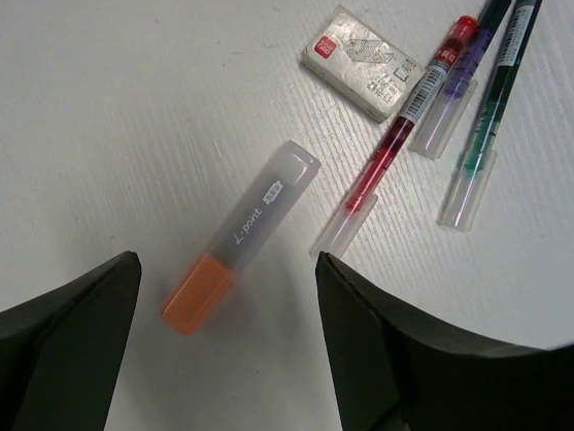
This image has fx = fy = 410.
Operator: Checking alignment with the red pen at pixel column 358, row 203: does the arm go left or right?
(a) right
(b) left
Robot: a
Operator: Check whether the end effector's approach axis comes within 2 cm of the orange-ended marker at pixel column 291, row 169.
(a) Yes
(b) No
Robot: b
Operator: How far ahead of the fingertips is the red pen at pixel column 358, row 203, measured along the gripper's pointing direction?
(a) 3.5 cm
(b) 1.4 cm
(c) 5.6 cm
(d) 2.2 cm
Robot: c
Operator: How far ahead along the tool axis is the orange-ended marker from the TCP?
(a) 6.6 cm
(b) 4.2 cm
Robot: a
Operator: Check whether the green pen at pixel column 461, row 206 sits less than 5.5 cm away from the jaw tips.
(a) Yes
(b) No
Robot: b
